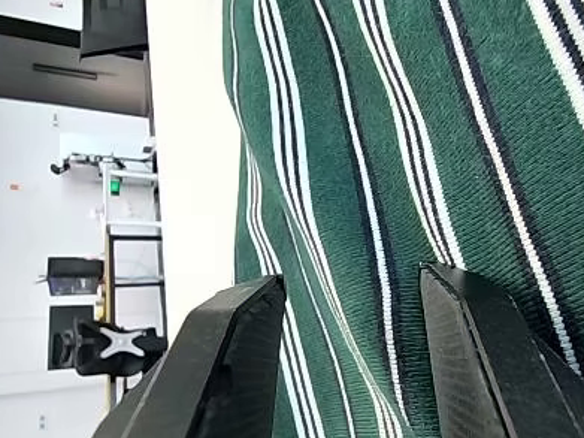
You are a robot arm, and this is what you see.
Q: Distance from camera: which is greater, pixel column 407, row 257 or pixel column 220, row 313?
A: Pixel column 407, row 257
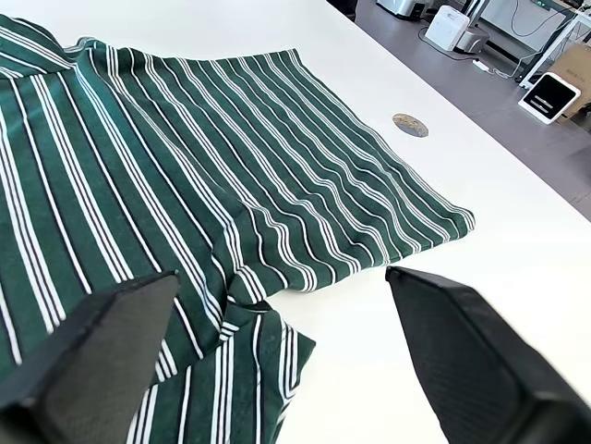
Q: Distance from camera: which is greater, pixel column 102, row 182 or pixel column 171, row 55?
A: Pixel column 171, row 55
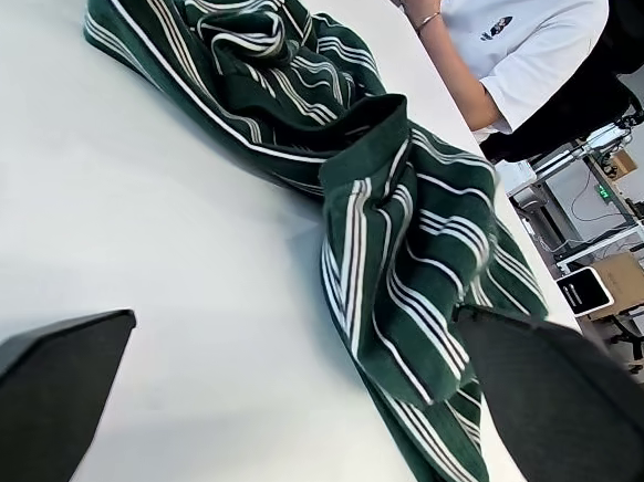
Q: Distance from camera: which is greater, pixel column 487, row 167 or pixel column 72, row 463?
A: Pixel column 487, row 167
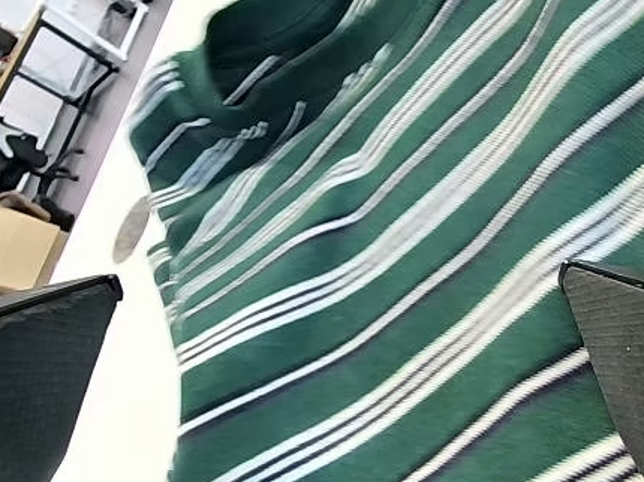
Q: Distance from camera: which is greater, pixel column 201, row 328 or pixel column 393, row 348?
A: Pixel column 201, row 328
